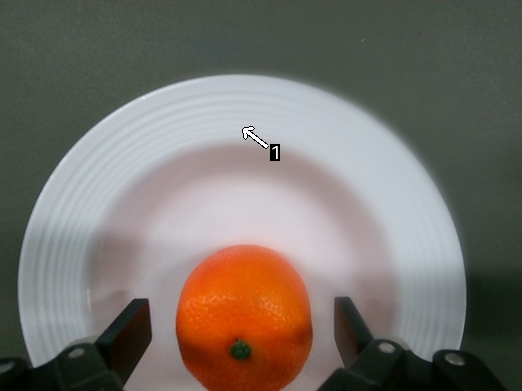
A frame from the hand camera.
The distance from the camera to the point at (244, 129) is 15.6 centimetres.
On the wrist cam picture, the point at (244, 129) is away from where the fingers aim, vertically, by 9.7 centimetres up.
